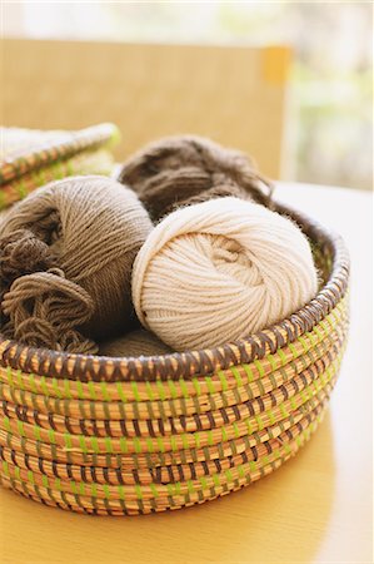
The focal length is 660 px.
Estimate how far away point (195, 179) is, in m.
0.585
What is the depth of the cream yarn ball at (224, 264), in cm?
42.7
